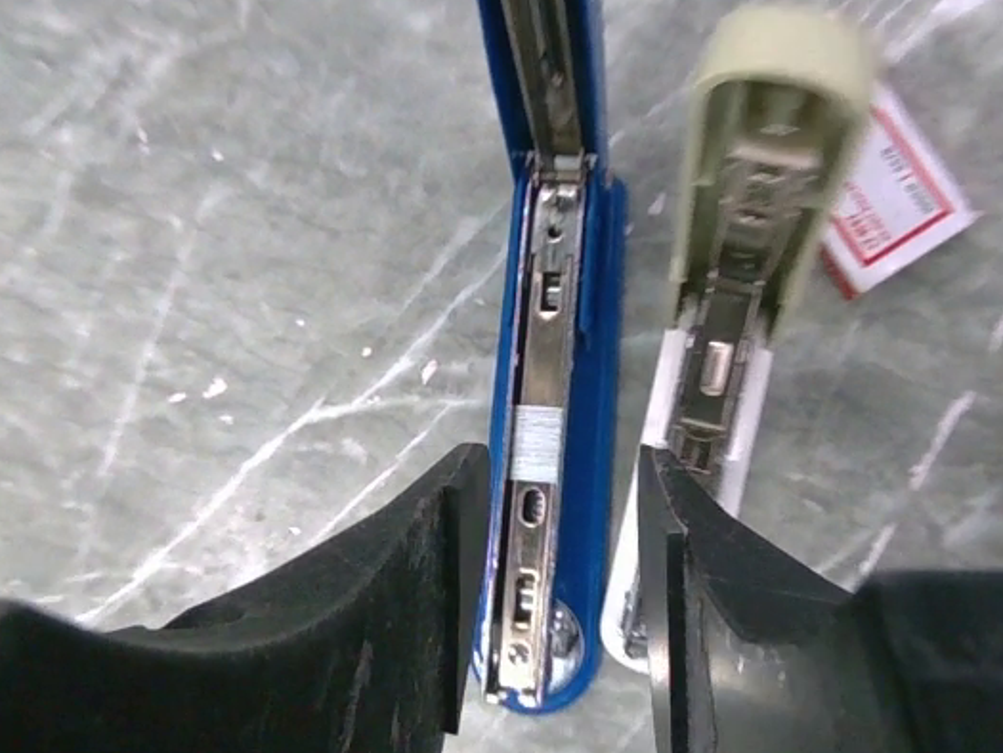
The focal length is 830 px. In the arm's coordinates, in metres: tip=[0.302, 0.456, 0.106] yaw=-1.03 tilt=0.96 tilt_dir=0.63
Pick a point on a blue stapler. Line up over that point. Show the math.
Blue stapler: at (570, 492)
Spot straight below the gripper: (614, 456)
Error right in the image ≈ -0.011 m
Error up in the image ≈ -0.009 m
Image right, in the arm's axes = (cos(yaw), sin(yaw)) = (cos(-1.03), sin(-1.03)) = (0.515, -0.857)
Image up, in the arm's axes = (-sin(yaw), cos(yaw)) = (0.857, 0.515)
Move = error right × image right + error up × image up = -0.011 × (0.515, -0.857) + (-0.009) × (0.857, 0.515) = (-0.013, 0.005) m
Goal = tip + move = (0.302, 0.456) + (-0.013, 0.005) = (0.289, 0.461) m
Length of the move = √((-0.013)² + 0.005²) = 0.014 m
Already lined up (within 0.02 m)? 0.014 < 0.02, so yes
